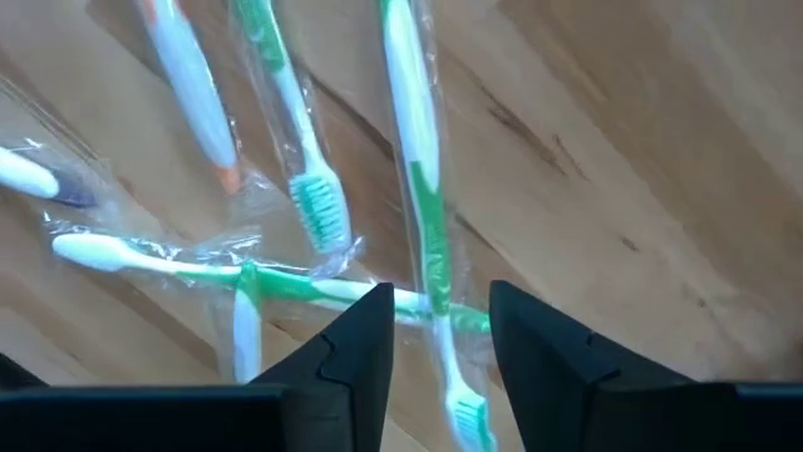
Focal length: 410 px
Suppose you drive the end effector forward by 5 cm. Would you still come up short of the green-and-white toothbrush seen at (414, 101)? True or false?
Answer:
false
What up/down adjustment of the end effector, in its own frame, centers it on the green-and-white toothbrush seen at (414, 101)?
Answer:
4.7 cm up
